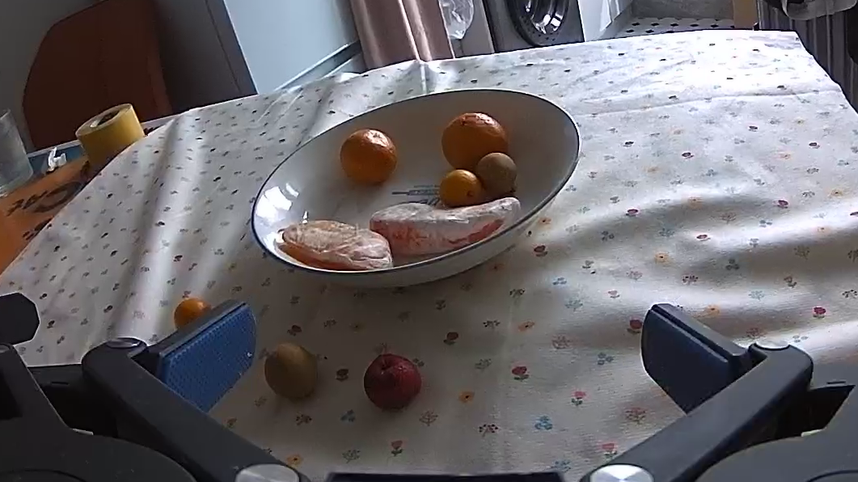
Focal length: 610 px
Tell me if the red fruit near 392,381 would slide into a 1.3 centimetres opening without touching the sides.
No.
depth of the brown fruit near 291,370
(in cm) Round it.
27
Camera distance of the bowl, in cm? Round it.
37
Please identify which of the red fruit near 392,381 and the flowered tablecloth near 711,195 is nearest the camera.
red fruit
